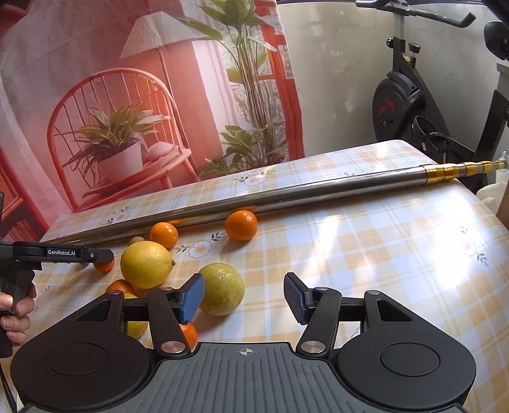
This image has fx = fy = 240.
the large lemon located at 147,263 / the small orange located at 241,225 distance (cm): 11.3
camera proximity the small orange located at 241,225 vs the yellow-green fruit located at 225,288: yellow-green fruit
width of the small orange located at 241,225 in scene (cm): 4.0
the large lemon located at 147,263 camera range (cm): 23.5
